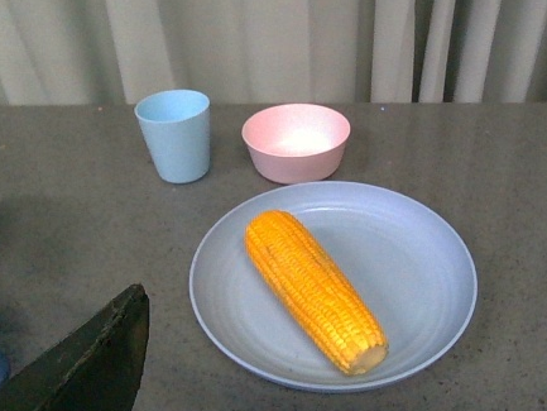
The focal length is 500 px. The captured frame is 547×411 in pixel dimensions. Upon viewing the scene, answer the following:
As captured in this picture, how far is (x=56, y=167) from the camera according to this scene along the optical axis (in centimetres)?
60.4

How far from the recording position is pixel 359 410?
1.081 ft

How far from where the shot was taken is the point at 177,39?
0.675 meters

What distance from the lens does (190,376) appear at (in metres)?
0.360

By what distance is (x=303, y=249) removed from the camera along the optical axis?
391 mm

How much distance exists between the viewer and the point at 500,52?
2.152ft

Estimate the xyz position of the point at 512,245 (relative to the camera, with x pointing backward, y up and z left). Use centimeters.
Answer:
(-44.6, -3.7, -21.9)

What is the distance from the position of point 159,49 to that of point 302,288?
439 mm

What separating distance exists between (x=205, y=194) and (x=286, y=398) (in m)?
0.260

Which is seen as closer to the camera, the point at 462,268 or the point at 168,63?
the point at 462,268

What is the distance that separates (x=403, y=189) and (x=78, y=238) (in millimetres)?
328

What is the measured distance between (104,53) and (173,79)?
0.113 meters

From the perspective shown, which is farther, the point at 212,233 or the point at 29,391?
the point at 212,233

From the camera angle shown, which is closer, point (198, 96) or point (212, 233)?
point (212, 233)

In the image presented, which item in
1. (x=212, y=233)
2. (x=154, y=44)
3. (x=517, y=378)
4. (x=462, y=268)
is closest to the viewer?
(x=517, y=378)

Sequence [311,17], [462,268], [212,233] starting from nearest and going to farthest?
[462,268], [212,233], [311,17]

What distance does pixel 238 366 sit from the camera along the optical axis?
1.194ft

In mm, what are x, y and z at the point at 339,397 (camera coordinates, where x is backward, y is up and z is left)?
(-338, -128, -44)

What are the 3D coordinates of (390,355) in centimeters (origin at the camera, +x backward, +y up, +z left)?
(-35.5, -10.6, -8.3)

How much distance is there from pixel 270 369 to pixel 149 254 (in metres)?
0.176

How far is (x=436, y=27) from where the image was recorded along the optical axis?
2.041 ft

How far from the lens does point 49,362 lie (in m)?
0.079
